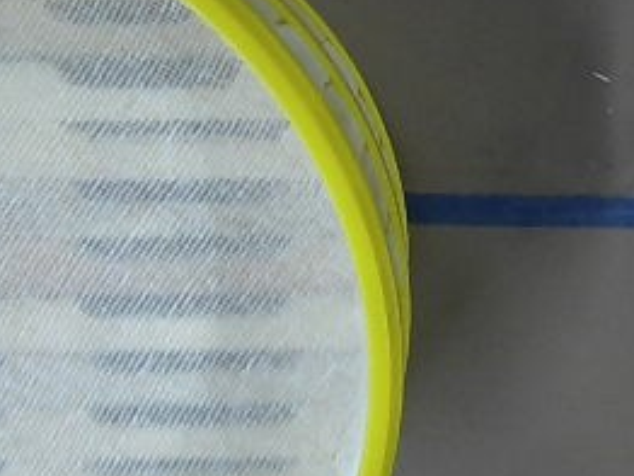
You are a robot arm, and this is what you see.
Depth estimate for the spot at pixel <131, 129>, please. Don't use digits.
ten inches
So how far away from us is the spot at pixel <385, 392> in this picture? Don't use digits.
nine inches
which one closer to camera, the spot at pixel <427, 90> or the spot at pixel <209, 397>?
the spot at pixel <209, 397>
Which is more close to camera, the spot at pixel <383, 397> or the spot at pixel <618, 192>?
the spot at pixel <383, 397>
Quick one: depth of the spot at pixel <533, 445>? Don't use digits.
fourteen inches
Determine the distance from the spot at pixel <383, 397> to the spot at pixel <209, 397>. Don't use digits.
two inches
